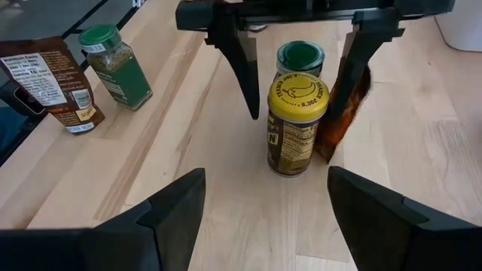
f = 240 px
is the orange-brown packet located at x=38, y=62 on the gripper's right side
(yes/no) No
is the yellow-lidded jar located at x=298, y=95 on the gripper's right side
(yes/no) Yes
is the green-lidded jar located at x=111, y=57 on the gripper's right side
(yes/no) No
how far do the fingers have to go forward to get to the green-lidded jar located at x=111, y=57
A rough figure will do. Reply in plain English. The forward distance from the fingertips along the gripper's pointing direction to the green-lidded jar located at x=111, y=57 is 8 inches.
Is the yellow-lidded jar located at x=298, y=95 still farther away than 8 inches along the line the tool tip is pointing? (yes/no) No
Let me know the depth of the orange-brown packet located at x=38, y=62. A rough figure will do. Reply in plain English. The orange-brown packet located at x=38, y=62 sits 11 inches from the camera.
